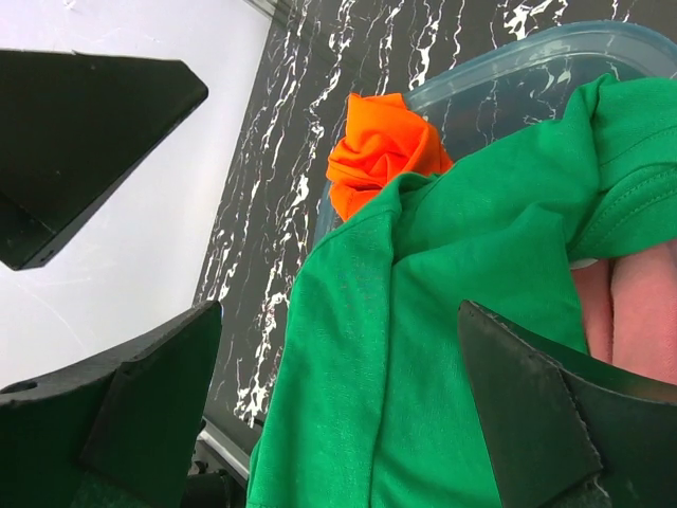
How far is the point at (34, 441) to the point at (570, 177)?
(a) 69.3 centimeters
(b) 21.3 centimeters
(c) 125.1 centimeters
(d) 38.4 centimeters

(b) 21.3 centimeters

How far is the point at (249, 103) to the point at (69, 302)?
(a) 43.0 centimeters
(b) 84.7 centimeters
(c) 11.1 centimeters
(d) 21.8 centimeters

(a) 43.0 centimeters

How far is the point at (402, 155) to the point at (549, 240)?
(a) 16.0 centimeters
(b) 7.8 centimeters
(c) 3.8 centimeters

(a) 16.0 centimeters

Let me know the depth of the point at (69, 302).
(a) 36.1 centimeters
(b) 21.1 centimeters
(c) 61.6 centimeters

(c) 61.6 centimeters

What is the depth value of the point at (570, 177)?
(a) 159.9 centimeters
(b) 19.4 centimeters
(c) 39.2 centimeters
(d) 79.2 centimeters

(b) 19.4 centimeters

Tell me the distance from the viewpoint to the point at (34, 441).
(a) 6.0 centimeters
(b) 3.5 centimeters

(a) 6.0 centimeters

